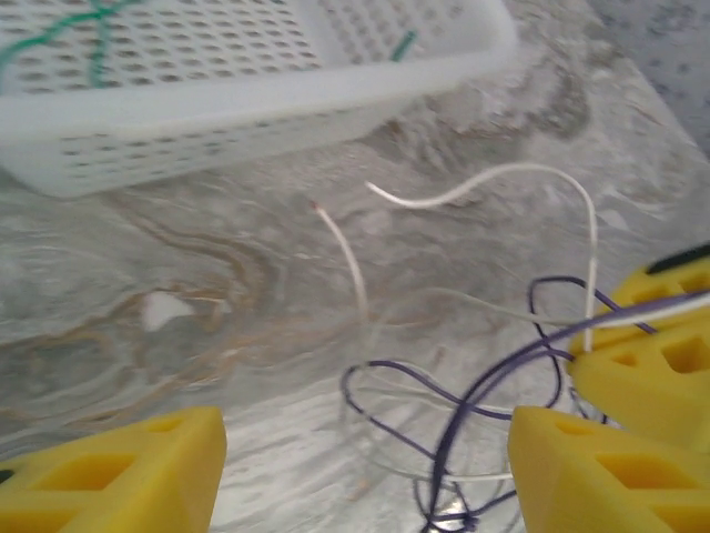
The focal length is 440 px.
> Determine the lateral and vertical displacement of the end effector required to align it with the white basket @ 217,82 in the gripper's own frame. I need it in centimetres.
left: 4.7 / up: 6.5
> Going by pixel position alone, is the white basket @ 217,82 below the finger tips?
no
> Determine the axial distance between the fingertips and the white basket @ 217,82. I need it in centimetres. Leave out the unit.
7.8
